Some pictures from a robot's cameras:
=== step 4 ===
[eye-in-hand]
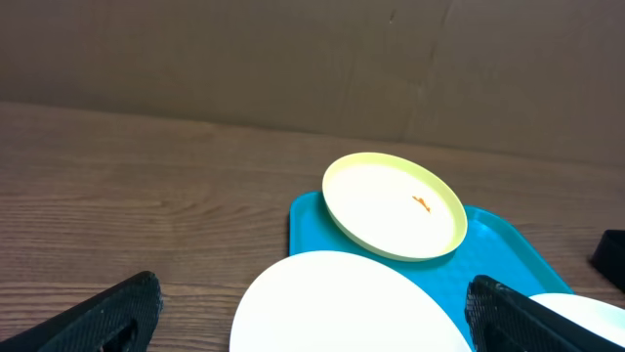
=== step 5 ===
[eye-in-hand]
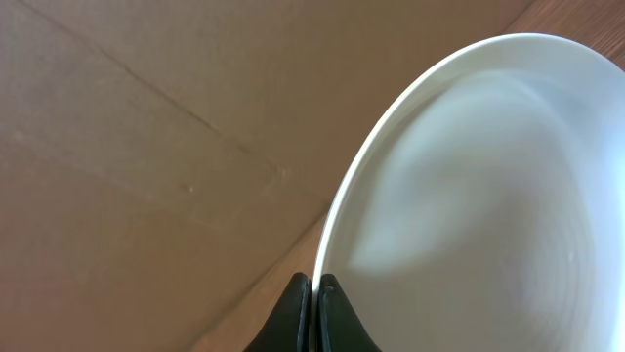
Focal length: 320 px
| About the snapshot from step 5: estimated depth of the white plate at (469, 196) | 12.8cm |
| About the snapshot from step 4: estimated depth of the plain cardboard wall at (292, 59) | 54.7cm |
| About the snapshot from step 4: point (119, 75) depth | 53.1cm |
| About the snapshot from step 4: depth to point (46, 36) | 48.8cm |
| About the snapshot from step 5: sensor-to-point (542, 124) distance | 13.2cm |
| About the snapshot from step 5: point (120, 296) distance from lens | 56.7cm |
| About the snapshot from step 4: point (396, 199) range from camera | 42.7cm |
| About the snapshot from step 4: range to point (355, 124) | 63.0cm |
